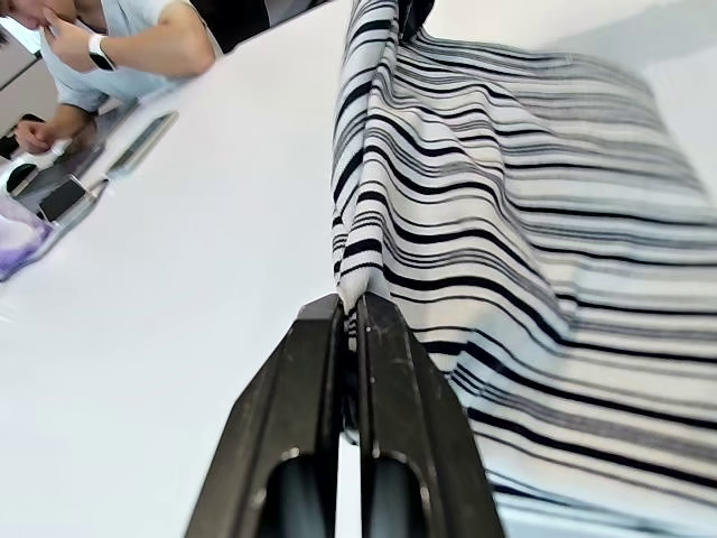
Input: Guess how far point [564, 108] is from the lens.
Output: 202 mm
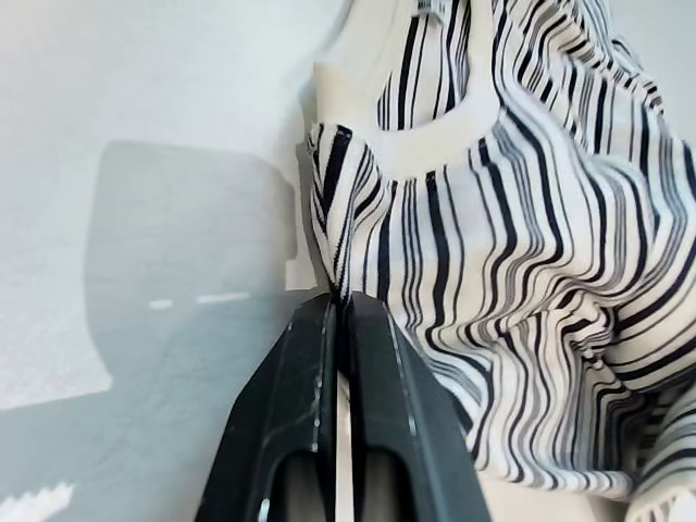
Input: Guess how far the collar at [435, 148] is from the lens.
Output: 132 mm
